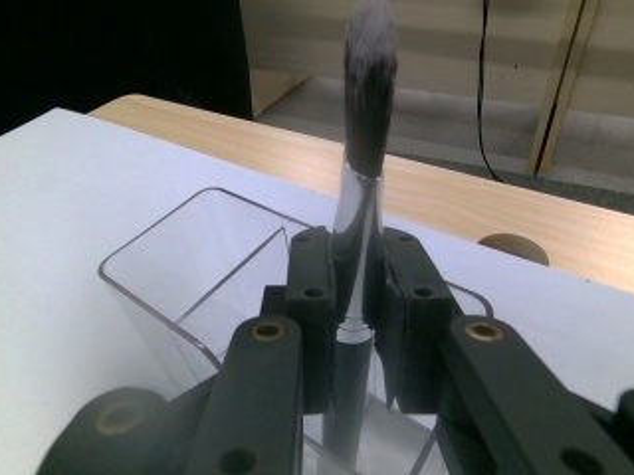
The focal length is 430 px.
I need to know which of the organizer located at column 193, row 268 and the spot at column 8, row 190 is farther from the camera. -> spot at column 8, row 190
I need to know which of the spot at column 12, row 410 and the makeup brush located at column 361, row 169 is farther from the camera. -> spot at column 12, row 410
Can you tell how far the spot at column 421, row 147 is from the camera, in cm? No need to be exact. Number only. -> 158
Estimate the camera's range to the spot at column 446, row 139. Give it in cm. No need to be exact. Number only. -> 154
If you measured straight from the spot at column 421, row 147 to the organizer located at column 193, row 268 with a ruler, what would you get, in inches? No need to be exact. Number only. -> 59
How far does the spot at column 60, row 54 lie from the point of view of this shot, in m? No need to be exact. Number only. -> 0.84
